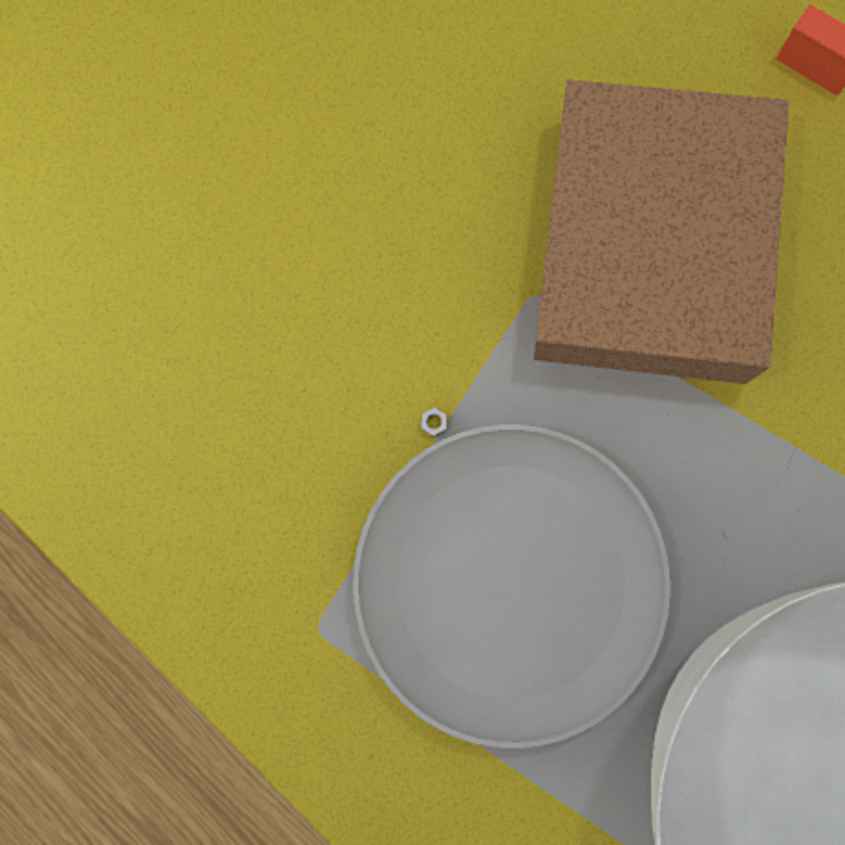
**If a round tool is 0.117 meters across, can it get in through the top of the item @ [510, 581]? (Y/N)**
Y.

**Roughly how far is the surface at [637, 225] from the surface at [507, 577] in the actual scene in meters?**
0.236

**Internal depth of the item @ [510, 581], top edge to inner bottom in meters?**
0.022

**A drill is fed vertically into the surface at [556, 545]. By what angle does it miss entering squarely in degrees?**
0

